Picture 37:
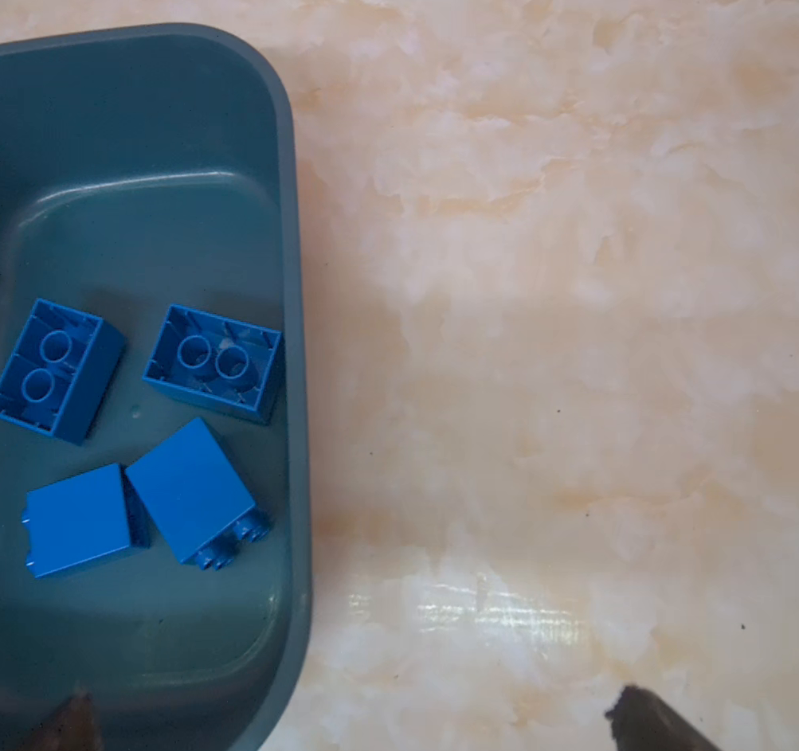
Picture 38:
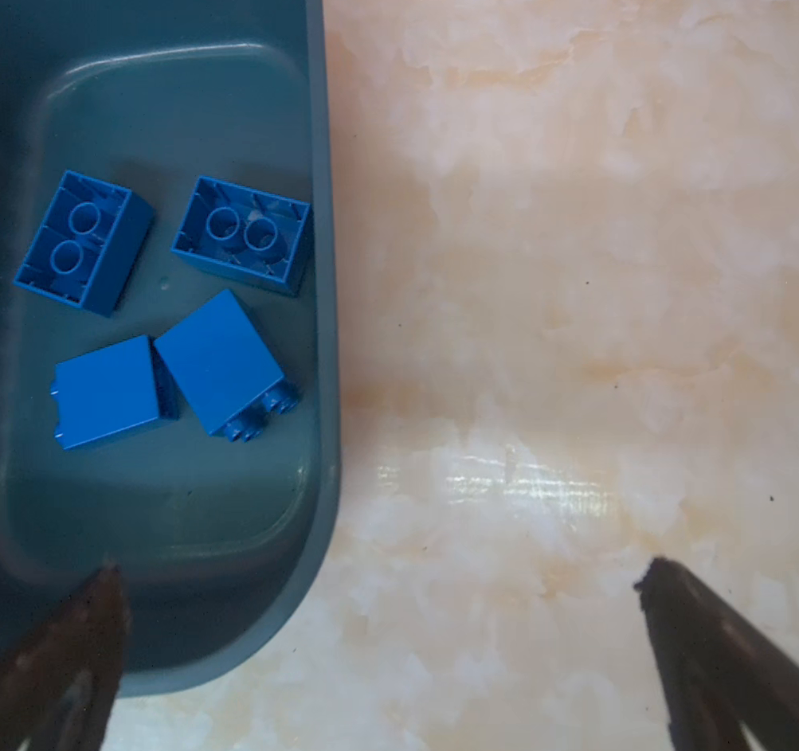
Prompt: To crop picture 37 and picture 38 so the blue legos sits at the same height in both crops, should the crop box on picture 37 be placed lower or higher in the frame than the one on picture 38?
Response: lower

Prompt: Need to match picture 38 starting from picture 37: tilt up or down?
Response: down

